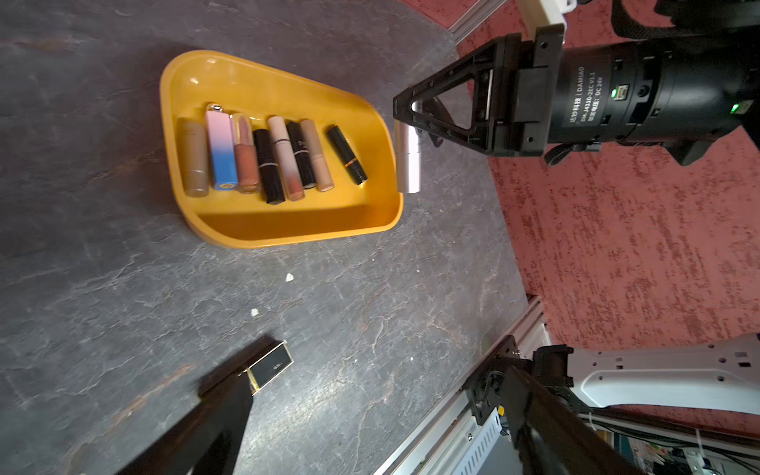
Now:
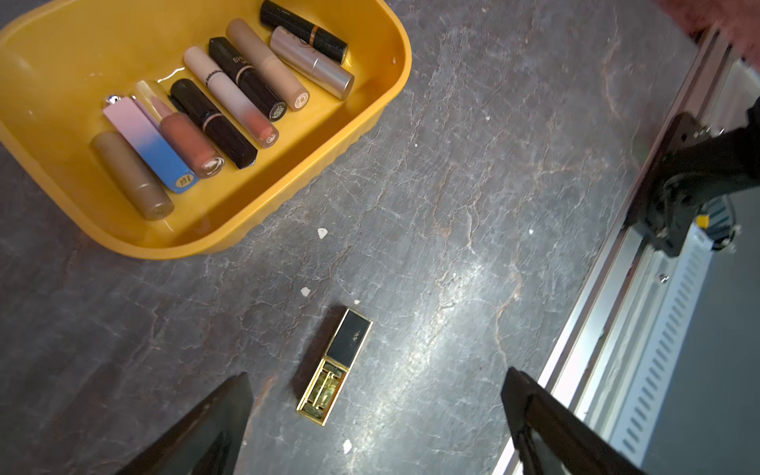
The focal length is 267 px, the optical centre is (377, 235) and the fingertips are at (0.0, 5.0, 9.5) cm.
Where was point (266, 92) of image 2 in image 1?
[307, 172]
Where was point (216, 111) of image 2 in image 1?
[275, 161]
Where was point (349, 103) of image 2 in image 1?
[352, 210]
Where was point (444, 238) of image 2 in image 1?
[361, 330]
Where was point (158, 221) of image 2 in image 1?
[191, 198]
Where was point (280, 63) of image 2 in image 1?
[325, 162]
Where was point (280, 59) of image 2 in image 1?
[325, 160]
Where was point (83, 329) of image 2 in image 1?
[63, 235]
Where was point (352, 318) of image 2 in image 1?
[282, 351]
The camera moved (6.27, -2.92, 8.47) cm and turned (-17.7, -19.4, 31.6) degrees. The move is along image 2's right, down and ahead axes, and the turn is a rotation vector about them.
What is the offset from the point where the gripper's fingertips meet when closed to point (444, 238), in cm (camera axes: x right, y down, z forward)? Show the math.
Same point in image 1: (361, 330)
Lens distortion: small, but non-square pixels can throw off triangulation
Estimated depth ≈ 26.0 cm
Right of the camera = (x - centre x) * depth / focal length = (444 - 377) * 26.0 / 267 = 6.5 cm
Down from the camera = (y - centre y) * depth / focal length = (238 - 235) * 26.0 / 267 = 0.3 cm
Offset = (right, down, depth) - fingertips = (6.5, 0.3, 26.0) - (0.0, 5.0, 9.5) = (6.5, -4.7, 16.5) cm
Is that point where the fingertips would close? no
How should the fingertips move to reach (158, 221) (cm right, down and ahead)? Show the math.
Same point in image 1: (191, 198)
Lens distortion: small
Without the rotation = (191, 198) rotated by (17.7, 19.4, -31.6) degrees = (283, 196)
Parallax in x = 283 - 158 = 125 px
Pixels from centre = 283 - 377 = -94 px
Depth = (focal length * move right - pixels from centre * move ahead) / parallax = (267 * 6.27 - (-94) * 8.47) / 125 = (1674.09 - (-796.18)) / 125 = 2470.27 / 125 = 19.8 cm
Right of the camera = (x - centre x) * depth / focal length = (158 - 377) * 19.8 / 267 = -16.2 cm
Down from the camera = (y - centre y) * depth / focal length = (221 - 235) * 19.8 / 267 = -1.0 cm
Offset = (right, down, depth) - fingertips = (-16.2, -1.0, 19.8) - (0.0, 5.0, 9.5) = (-16.2, -6.0, 10.3) cm
Is that point where the fingertips would close? no
